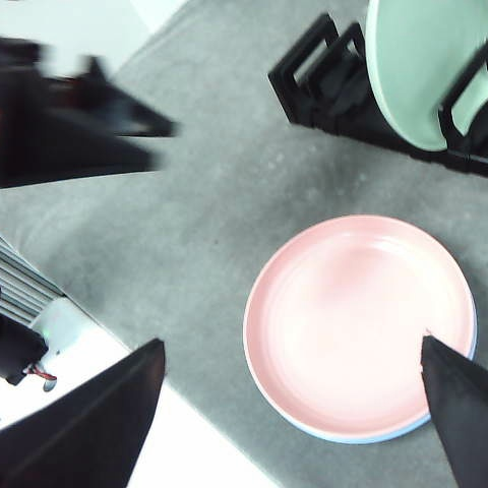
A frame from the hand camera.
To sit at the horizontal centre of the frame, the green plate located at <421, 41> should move left.
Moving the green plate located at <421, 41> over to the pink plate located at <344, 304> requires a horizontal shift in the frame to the left.
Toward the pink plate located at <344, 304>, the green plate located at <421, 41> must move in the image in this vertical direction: down.
